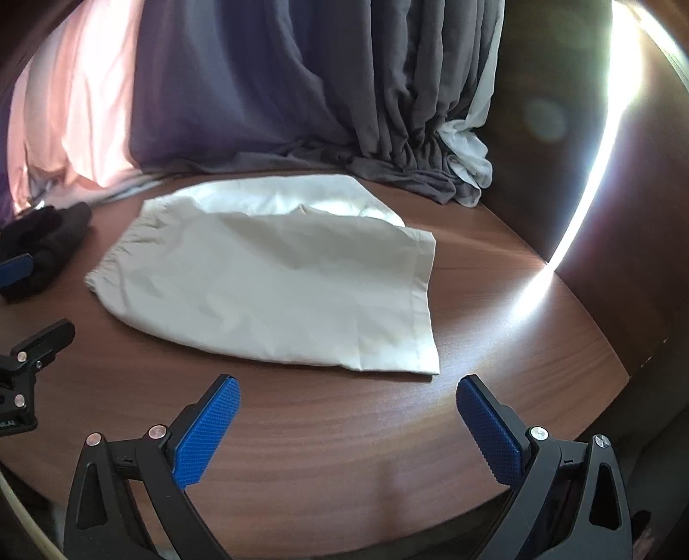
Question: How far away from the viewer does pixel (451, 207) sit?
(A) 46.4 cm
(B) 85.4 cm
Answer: (A) 46.4 cm

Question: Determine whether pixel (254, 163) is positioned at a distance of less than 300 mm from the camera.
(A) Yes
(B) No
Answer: (B) No

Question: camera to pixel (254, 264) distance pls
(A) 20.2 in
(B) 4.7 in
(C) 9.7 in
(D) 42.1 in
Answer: (C) 9.7 in

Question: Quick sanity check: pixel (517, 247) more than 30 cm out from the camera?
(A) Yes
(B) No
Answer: (A) Yes

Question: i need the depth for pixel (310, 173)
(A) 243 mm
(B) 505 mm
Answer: (B) 505 mm

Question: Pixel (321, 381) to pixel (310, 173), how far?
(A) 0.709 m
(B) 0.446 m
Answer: (B) 0.446 m

